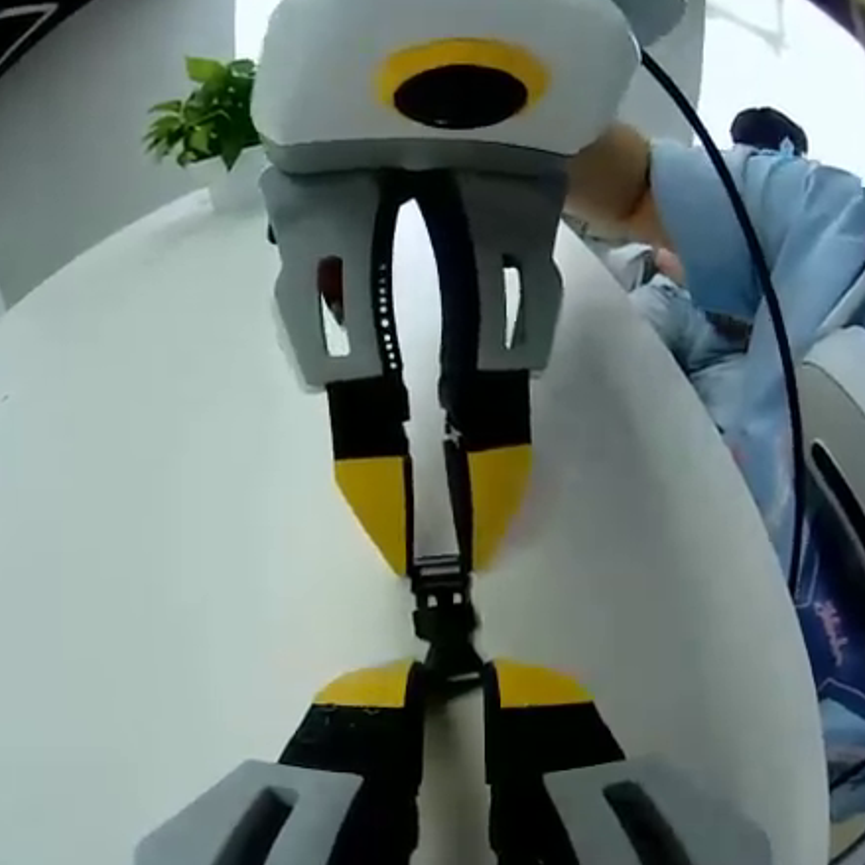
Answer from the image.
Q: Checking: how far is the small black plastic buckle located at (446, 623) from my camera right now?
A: 129 mm
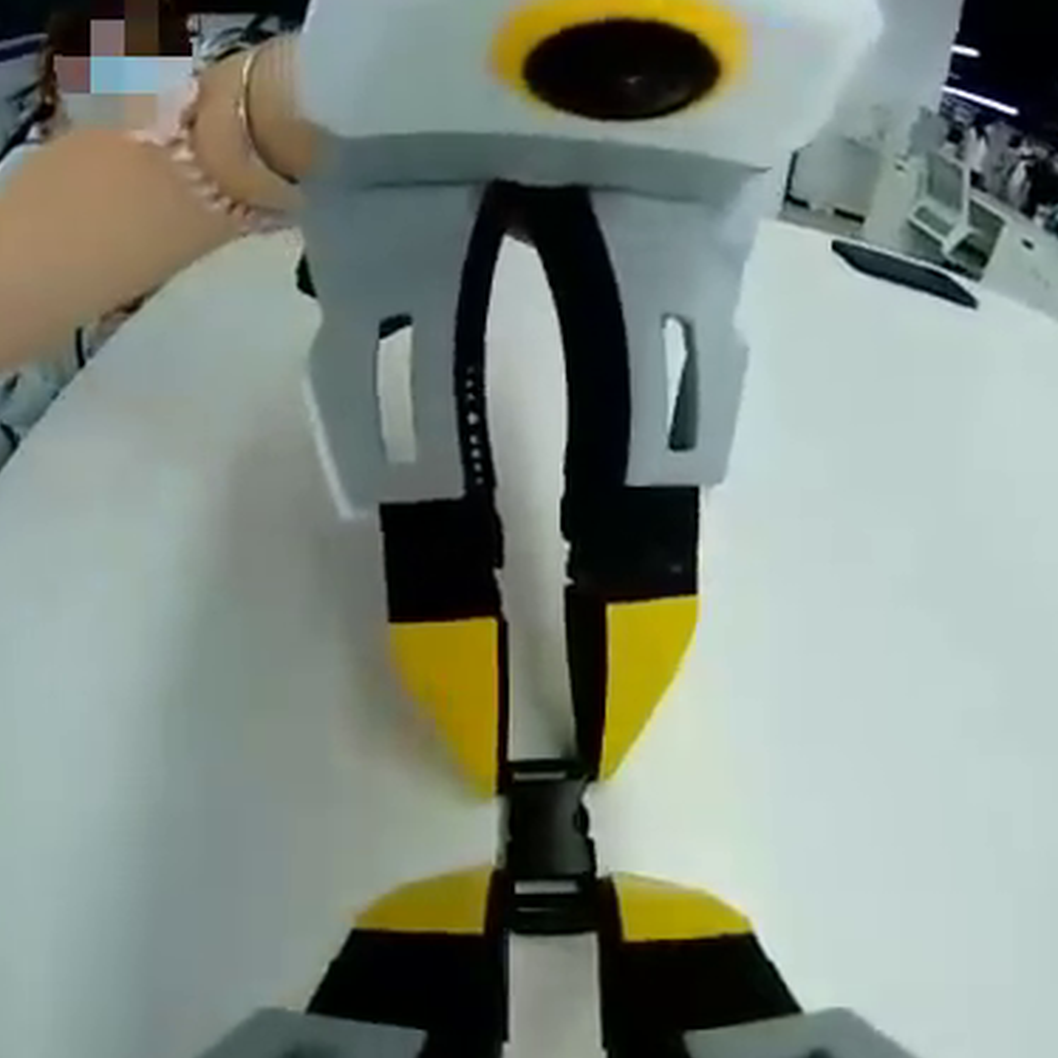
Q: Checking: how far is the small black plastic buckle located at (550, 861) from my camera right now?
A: 120 mm
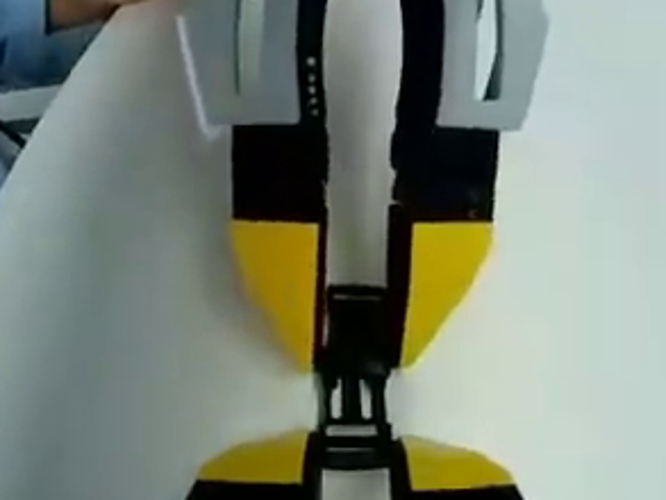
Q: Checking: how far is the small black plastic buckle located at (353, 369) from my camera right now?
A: 127 mm
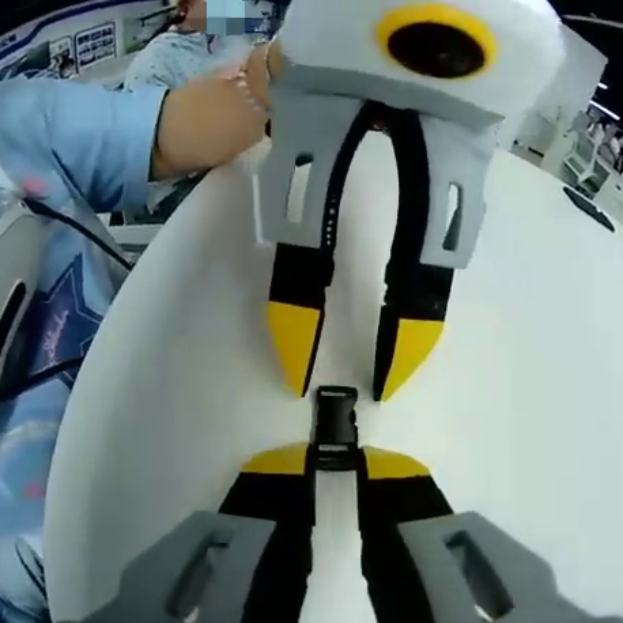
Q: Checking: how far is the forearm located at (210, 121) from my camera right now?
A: 178 mm
